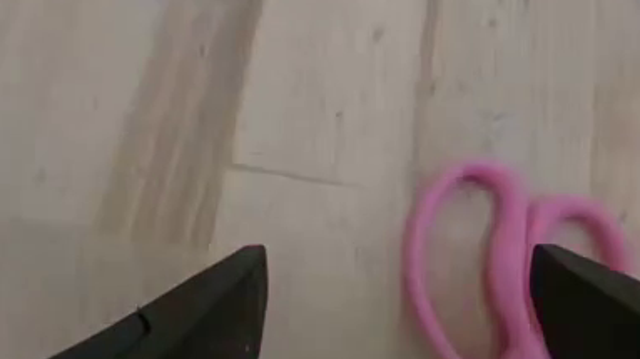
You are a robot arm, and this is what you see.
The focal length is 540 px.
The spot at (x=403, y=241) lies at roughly 5.3 inches from the camera.
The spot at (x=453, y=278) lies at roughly 5.2 inches from the camera.
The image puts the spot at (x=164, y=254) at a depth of 5.1 inches.
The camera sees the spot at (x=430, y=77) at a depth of 5.7 inches.
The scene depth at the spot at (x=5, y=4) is 5.6 inches.
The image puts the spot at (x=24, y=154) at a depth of 5.3 inches.
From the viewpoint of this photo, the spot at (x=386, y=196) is 5.4 inches away.
